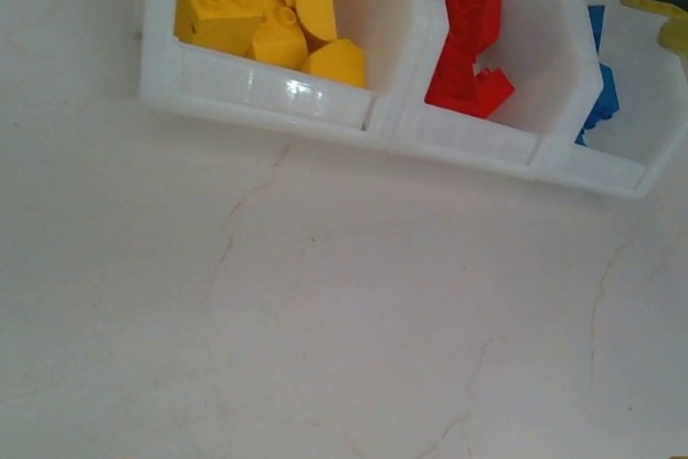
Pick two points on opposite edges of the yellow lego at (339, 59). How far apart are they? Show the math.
Real size ≈ 2.7 cm
Edges: (313, 52), (364, 66)
Apparent size = √((364 - 313)² + (66 - 52)²) = 53 px
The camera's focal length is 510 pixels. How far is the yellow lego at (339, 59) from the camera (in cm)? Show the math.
Distance from the camera = focal length × real size / apparent size = 510 × 2.7 / 53 = 26.0 cm
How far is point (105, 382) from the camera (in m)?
0.203
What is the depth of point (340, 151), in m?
0.290
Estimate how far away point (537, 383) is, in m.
0.333
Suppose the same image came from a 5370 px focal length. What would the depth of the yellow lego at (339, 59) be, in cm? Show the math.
Distance from the camera = focal length × real size / apparent size = 5370 × 2.7 / 53 = 273.6 cm
